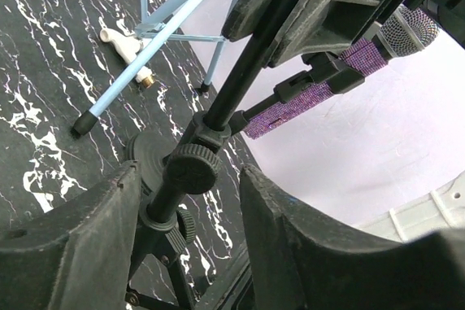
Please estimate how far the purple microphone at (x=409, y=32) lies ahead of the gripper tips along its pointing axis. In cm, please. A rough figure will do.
20 cm
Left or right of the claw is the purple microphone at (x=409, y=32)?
right
